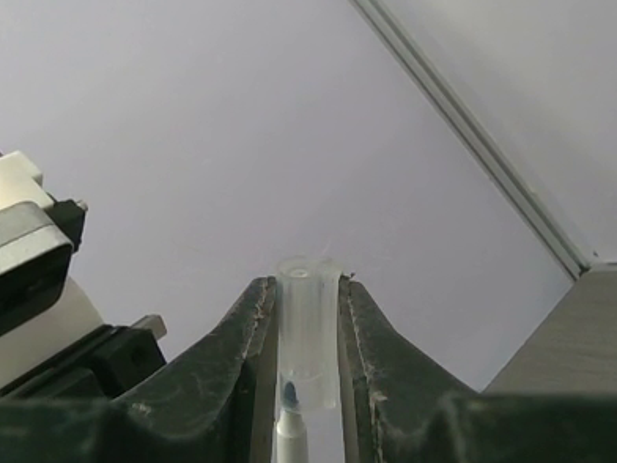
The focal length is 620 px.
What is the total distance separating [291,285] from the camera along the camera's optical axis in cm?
14.5

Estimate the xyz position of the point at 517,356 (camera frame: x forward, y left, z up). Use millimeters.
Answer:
(893, -301, -180)

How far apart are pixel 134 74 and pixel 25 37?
0.144 m

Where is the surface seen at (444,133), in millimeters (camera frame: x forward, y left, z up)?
(962, -213, 154)

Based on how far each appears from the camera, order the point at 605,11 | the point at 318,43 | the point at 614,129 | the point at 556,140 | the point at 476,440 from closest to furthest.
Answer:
the point at 476,440 → the point at 605,11 → the point at 614,129 → the point at 556,140 → the point at 318,43

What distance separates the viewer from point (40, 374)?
0.250 metres

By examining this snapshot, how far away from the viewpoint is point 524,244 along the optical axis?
0.982 meters

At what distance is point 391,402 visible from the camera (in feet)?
0.248

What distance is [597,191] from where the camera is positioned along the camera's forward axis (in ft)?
2.823

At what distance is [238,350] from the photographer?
0.320 feet

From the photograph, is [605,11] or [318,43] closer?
[605,11]

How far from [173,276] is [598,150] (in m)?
0.584

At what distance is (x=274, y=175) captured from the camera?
87.9cm

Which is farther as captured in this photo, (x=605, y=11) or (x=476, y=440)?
(x=605, y=11)

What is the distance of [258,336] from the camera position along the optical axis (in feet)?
0.343

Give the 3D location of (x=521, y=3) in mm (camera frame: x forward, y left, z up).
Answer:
(737, -259, 276)

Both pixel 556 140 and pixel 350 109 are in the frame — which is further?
pixel 350 109

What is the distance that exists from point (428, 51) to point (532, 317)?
0.443m

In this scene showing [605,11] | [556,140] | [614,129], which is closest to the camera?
[605,11]

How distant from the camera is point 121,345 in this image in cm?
24.6

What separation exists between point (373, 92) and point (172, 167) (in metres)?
0.325

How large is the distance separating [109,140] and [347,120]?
34.0 centimetres

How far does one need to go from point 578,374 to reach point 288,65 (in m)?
0.569
